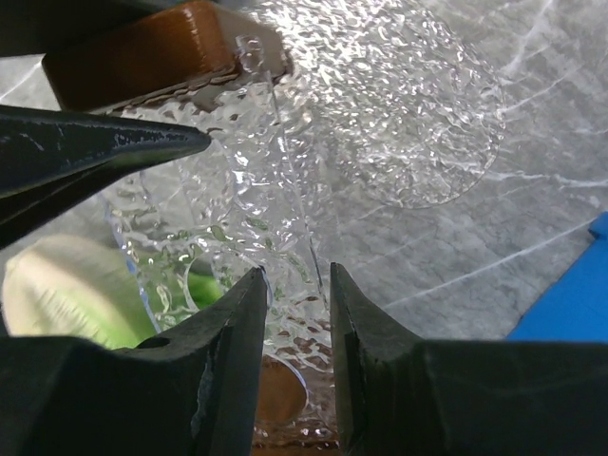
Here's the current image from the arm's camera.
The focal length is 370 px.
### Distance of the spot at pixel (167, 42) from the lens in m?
It's roughly 0.103 m from the lens.

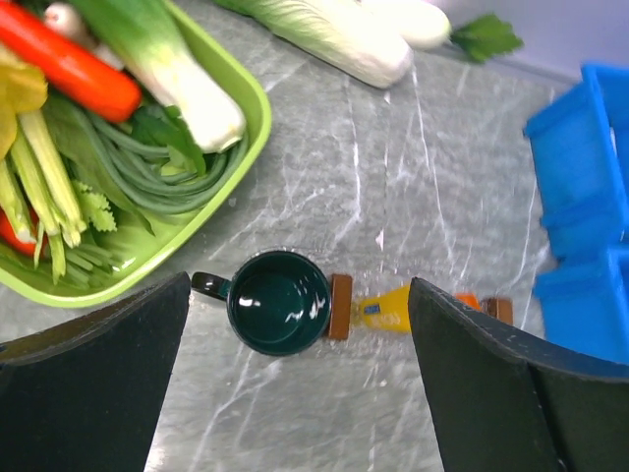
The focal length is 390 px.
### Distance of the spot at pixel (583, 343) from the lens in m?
It's roughly 0.428 m from the lens.

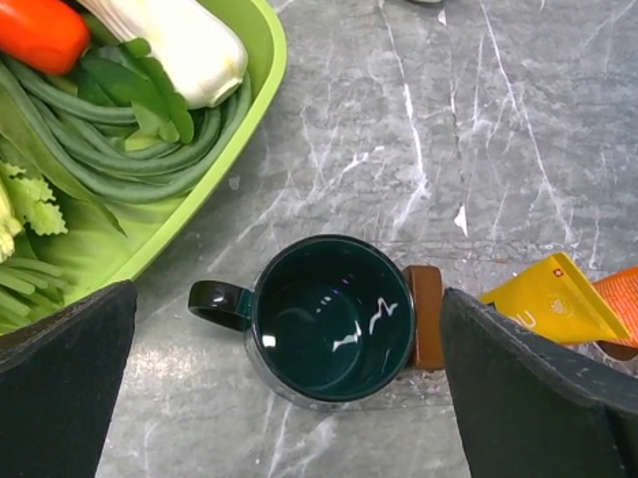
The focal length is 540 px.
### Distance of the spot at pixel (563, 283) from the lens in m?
It's roughly 0.238 m from the lens.

